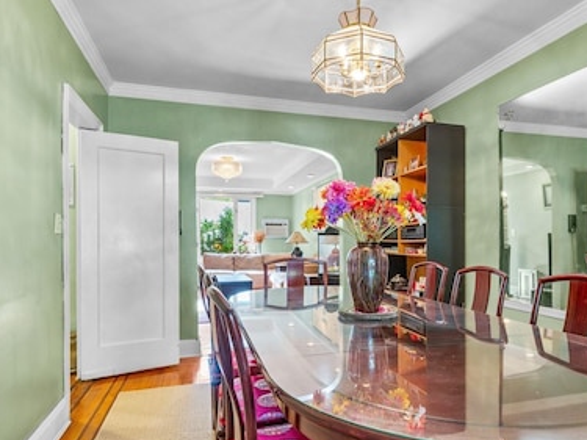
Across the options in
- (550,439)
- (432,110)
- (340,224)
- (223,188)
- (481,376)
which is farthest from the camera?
(223,188)

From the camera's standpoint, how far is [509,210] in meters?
3.35

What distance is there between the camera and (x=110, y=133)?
392 cm

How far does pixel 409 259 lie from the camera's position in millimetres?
4473

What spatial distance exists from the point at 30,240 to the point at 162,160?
1845 millimetres

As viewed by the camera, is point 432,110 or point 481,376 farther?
point 432,110

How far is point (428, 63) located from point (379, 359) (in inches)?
119

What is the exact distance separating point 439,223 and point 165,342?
8.81 ft

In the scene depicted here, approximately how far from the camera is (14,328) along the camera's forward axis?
2152 mm

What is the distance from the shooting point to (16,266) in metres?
2.19

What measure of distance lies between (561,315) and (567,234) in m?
0.56

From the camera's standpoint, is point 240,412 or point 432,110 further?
point 432,110

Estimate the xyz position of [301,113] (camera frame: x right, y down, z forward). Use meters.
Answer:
(0.11, -1.14, 4.79)

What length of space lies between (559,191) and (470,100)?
4.20ft

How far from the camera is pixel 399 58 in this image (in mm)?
2267

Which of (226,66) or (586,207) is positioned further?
(226,66)

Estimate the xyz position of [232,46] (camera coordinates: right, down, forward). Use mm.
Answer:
(-445, -1314, 3443)

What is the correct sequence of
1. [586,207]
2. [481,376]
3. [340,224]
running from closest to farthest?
[481,376] → [340,224] → [586,207]

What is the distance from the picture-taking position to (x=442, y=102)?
4.25 meters

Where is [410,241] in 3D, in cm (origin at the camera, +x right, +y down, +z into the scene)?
(117, 22, 418)

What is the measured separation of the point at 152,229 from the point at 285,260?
1.59 m

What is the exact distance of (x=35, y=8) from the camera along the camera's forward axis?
2.49m

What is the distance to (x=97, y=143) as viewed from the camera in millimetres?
3829
